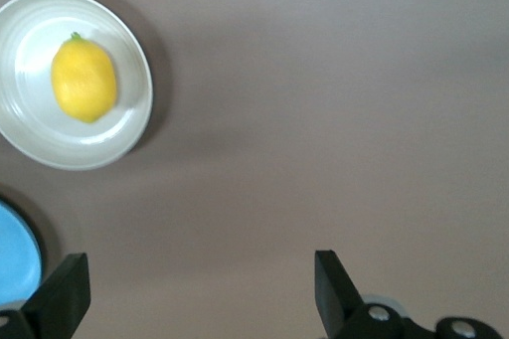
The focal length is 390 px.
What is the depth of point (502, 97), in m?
0.404
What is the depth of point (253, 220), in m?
0.473
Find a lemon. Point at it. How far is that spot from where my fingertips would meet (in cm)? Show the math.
Where the fingertips would meet: at (202, 257), depth ≈ 16.4 cm
Lemon: at (83, 75), depth ≈ 37.0 cm
Ahead = object depth - fingertip depth = 37.0 - 16.4 = 20.6 cm
Right of the fingertips ≈ -12.9 cm
Down from the fingertips ≈ -10.0 cm
Distance = √(ahead² + right² + down²) = √(20.6² + (-12.9)² + (-10.0)²) = 26.3 cm
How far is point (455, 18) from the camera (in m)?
0.386
